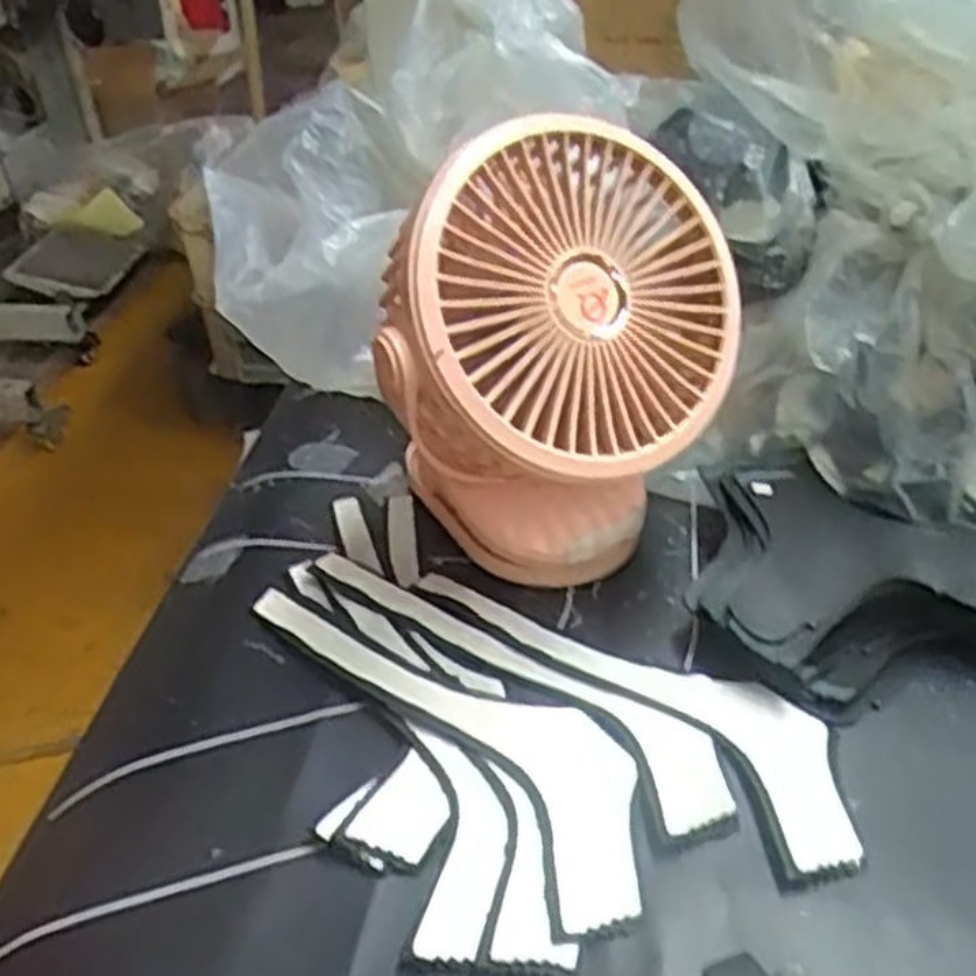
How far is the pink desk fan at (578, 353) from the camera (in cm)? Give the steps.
Opposite edges: (554, 114), (554, 589)
Physical size ≈ 17.7 cm
Size in pixels = 589 - 114 = 475 px
Focal length ≈ 1000 px
Depth = focal length * physical size / size in pixels = 1000 * 17.7 / 475 = 37.3 cm
